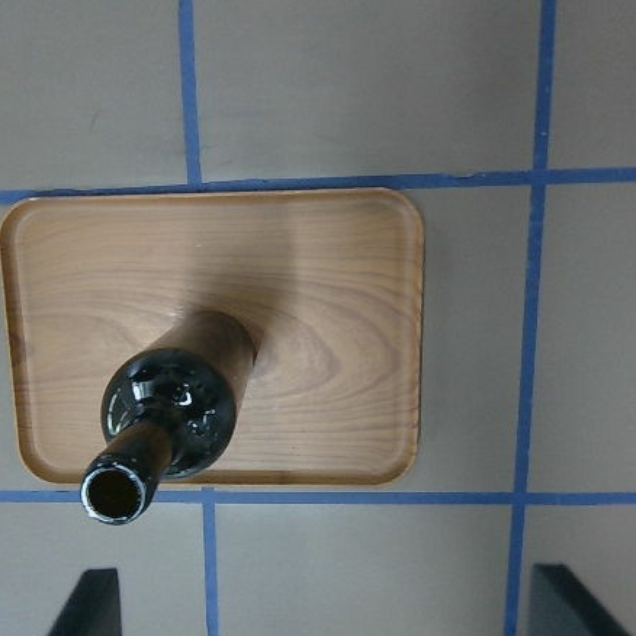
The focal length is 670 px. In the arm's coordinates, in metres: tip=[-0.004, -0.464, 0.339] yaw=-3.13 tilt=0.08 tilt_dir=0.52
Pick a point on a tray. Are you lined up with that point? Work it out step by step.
Tray: pixel (317, 270)
Spot straight below the gripper: (321, 347)
Gap right in the image ≈ -0.003 m
Gap up in the image ≈ 0.058 m
Image right, in the arm's axes = (cos(yaw), sin(yaw)) = (cos(-3.13), sin(-3.13)) = (-1.000, -0.012)
Image up, in the arm's axes = (-sin(yaw), cos(yaw)) = (0.012, -1.000)
Move = gap right × image right + gap up × image up = -0.003 × (-1.000, -0.012) + 0.058 × (0.012, -1.000) = (0.004, -0.058) m
New position = tip + move = (-0.004, -0.464) + (0.004, -0.058) = (0.000, -0.522) m
Length of the move = √(0.004² + (-0.058)²) = 0.058 m
Lined up (within 0.02 m)? 0.058 ≥ 0.02, so no
